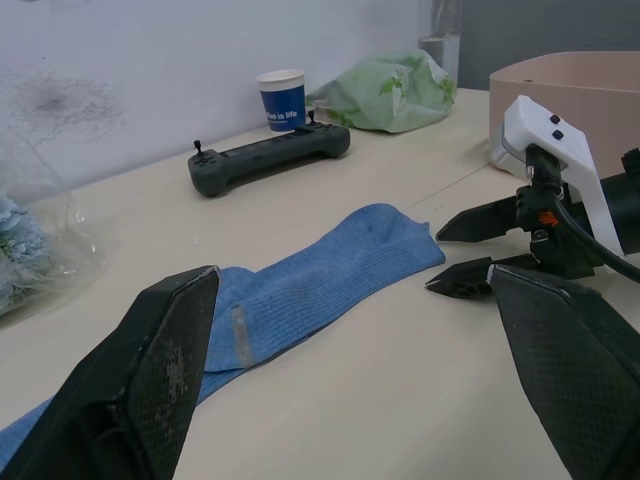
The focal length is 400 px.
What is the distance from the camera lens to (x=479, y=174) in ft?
1.491

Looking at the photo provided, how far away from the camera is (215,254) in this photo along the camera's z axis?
15.09 inches

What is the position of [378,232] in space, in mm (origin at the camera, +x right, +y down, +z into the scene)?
(49, -3, 354)

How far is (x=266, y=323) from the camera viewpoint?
27.2cm

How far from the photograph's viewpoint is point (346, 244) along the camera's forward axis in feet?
1.159

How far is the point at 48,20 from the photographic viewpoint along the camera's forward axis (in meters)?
0.511

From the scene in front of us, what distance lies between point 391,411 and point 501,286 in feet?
0.475

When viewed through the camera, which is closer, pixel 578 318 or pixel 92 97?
pixel 578 318

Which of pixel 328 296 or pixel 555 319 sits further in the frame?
pixel 328 296

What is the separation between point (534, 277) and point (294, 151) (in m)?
0.468

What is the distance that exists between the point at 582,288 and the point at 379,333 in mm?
200

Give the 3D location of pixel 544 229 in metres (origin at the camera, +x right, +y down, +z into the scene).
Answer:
(0.131, -0.004, 0.233)

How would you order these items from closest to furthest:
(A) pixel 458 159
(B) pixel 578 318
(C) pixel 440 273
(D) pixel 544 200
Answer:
(B) pixel 578 318 → (D) pixel 544 200 → (C) pixel 440 273 → (A) pixel 458 159

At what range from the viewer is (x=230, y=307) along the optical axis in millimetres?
295

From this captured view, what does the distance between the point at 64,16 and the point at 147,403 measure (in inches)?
25.29

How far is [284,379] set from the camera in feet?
0.800

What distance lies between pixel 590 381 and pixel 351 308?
22.9 centimetres

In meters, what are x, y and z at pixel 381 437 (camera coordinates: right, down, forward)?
(0.030, 0.105, 0.203)

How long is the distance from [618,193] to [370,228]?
0.192 meters

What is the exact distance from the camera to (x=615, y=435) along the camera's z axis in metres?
0.060

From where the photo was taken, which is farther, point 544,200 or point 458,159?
point 458,159

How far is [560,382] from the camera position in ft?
0.240

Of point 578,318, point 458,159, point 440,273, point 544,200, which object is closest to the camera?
point 578,318
